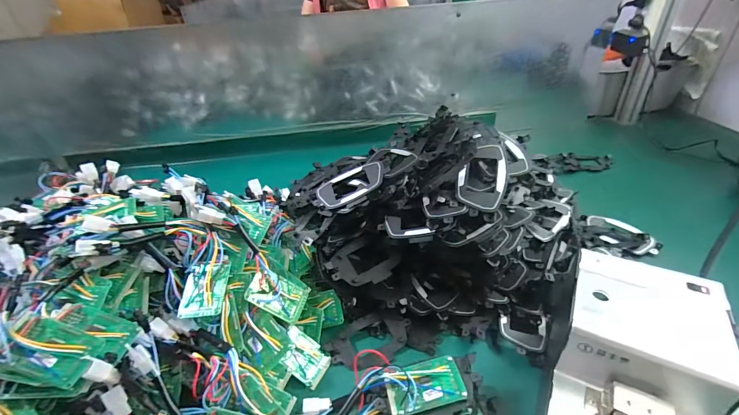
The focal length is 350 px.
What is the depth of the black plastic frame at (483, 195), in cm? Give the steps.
Edges: (482, 145), (482, 211)
Physical span: about 8.5 cm
Span in the image = 211 - 145 = 66 px
Distance from the camera = focal length * physical span / span in the image = 350 * 8.5 / 66 = 45.1 cm
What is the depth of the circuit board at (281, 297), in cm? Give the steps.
Edges: (252, 278), (304, 307)
Physical span: about 7.7 cm
Span in the image = sqrt((304 - 252)^2 + (307 - 278)^2) = 60 px
Distance from the camera = focal length * physical span / span in the image = 350 * 7.7 / 60 = 44.9 cm
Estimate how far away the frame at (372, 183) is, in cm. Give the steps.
Edges: (318, 200), (383, 169)
Physical span: about 10.3 cm
Span in the image = sqrt((383 - 318)^2 + (200 - 169)^2) = 72 px
Distance from the camera = focal length * physical span / span in the image = 350 * 10.3 / 72 = 50.1 cm
